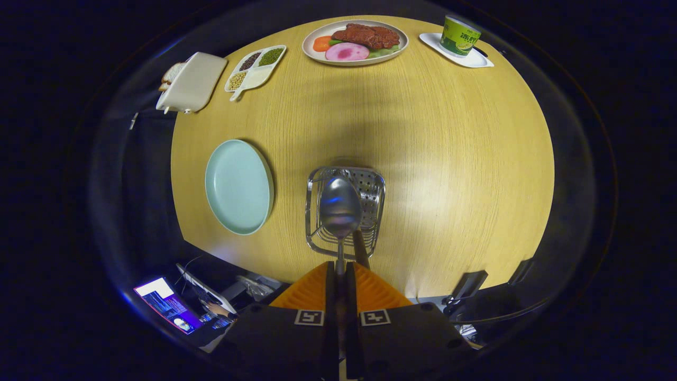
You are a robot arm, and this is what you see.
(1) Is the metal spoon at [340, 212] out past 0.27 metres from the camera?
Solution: no
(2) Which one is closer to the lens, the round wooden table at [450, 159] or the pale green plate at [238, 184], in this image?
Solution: Pretty sure it's the round wooden table.
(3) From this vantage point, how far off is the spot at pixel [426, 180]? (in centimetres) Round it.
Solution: 22 centimetres or so.
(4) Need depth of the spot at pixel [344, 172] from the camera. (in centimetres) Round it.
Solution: That's 24 centimetres.
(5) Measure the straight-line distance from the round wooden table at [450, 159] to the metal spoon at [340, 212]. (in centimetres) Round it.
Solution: I'd say 19 centimetres.
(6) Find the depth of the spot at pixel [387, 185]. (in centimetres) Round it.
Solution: Its depth is about 24 centimetres.
